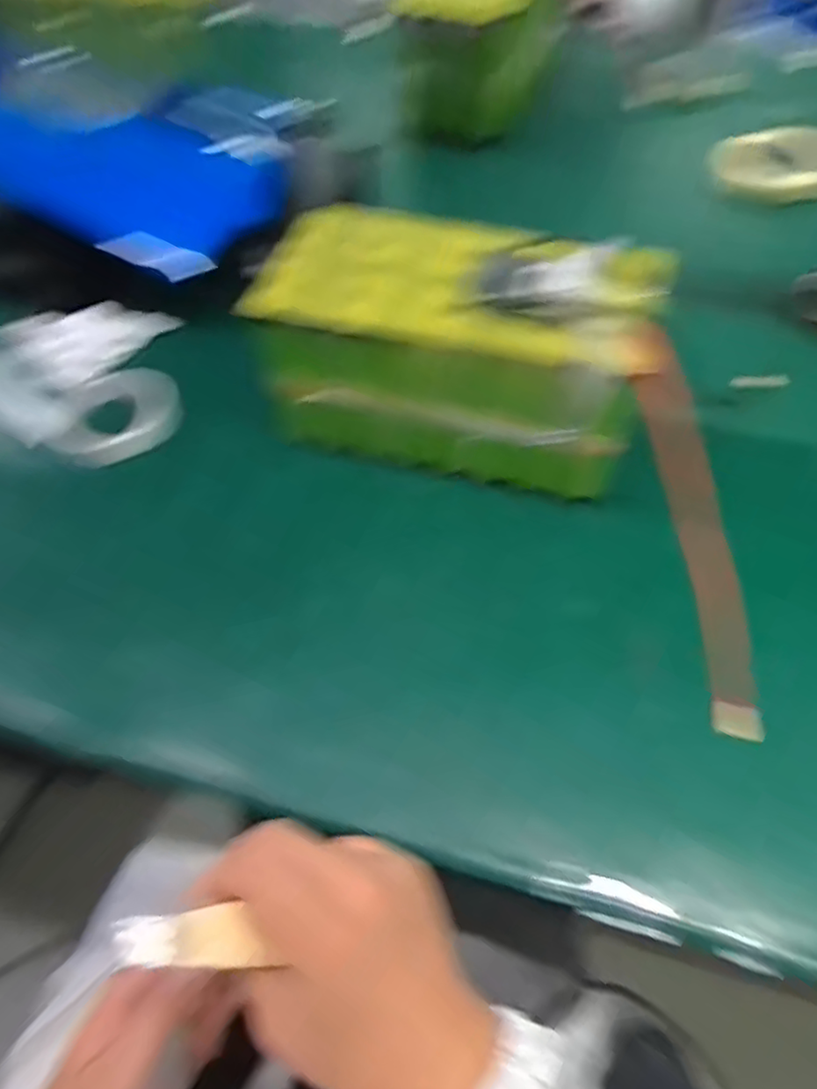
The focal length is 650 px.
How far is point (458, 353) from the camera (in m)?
0.470
